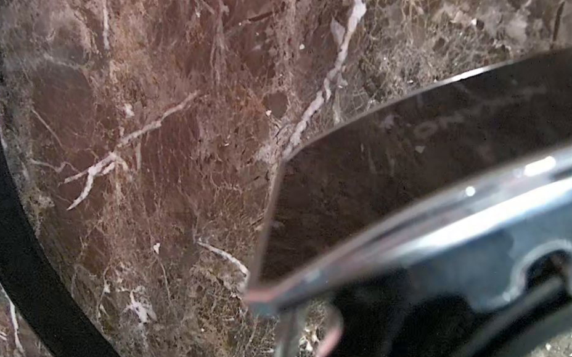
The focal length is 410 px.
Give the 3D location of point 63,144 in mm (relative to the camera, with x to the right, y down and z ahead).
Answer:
(-168, -29, 388)

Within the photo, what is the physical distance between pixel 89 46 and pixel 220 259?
6.73 inches

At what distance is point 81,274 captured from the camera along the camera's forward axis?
1.426ft

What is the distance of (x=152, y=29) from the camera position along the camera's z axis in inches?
11.93

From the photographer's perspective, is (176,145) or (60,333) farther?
(60,333)

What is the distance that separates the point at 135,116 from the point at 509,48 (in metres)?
0.263

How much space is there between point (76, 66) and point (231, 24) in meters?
0.141

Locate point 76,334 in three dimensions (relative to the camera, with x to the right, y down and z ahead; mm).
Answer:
(-169, 122, 434)

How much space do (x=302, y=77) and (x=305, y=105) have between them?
0.054 feet

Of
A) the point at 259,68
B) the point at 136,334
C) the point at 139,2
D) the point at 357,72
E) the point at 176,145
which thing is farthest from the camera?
the point at 136,334

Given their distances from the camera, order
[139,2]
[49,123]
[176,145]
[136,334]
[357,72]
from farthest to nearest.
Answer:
[136,334], [49,123], [176,145], [139,2], [357,72]

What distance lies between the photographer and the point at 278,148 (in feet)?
0.927

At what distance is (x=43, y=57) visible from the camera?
365mm

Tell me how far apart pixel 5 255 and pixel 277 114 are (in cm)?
28.0

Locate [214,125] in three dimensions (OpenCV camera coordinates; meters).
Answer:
(-0.044, -0.035, 0.303)

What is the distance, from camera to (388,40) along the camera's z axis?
0.719 feet

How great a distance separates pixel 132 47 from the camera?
31.7 centimetres

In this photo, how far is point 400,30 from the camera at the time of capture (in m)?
0.213

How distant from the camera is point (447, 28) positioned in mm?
199

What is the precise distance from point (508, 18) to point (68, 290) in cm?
42.8

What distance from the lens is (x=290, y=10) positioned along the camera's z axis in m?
0.245

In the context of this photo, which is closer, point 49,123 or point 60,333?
point 49,123

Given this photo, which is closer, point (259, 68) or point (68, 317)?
point (259, 68)
